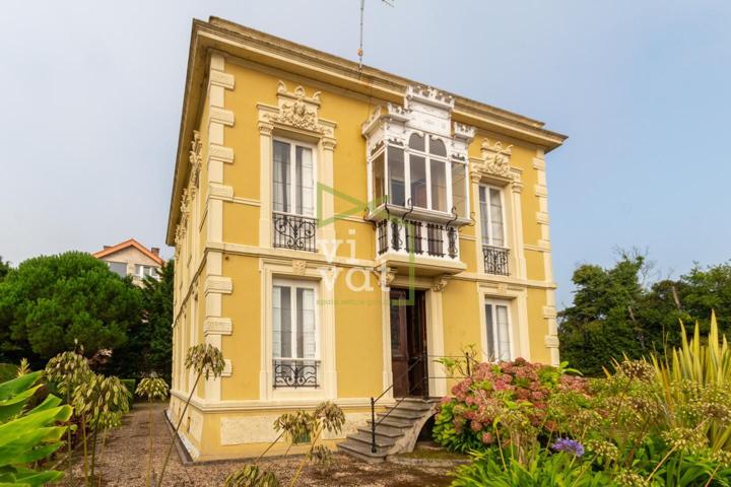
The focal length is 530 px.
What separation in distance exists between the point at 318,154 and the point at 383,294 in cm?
297

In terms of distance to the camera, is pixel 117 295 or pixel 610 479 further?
pixel 117 295

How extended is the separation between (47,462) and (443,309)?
7.06 meters

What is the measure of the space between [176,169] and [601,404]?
42.0 ft

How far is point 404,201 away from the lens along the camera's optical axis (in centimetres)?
1022

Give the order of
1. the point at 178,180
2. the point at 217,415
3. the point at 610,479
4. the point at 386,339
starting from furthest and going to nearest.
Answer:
1. the point at 178,180
2. the point at 386,339
3. the point at 217,415
4. the point at 610,479

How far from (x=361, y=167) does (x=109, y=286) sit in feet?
59.6

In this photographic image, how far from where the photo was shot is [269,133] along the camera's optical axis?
31.5ft

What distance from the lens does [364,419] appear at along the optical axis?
30.9 ft

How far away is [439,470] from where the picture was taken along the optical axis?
745 centimetres

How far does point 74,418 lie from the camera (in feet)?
31.6

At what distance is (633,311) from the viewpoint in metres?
25.2

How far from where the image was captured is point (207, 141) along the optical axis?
9.28 meters

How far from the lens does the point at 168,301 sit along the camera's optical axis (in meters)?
27.6

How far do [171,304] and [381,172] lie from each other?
2051cm

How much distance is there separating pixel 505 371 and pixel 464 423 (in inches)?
55.9

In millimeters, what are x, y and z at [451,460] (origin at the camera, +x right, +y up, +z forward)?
(1285, -3246, 7891)

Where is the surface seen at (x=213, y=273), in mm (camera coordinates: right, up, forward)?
(-2478, -489, 8602)

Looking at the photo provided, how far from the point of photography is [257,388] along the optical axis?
8.62m

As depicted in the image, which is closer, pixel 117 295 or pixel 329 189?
pixel 329 189

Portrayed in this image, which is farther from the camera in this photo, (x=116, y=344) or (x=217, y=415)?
(x=116, y=344)

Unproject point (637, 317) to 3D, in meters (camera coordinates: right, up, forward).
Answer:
(12.61, -3.42, 24.47)

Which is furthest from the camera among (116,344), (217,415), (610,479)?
(116,344)
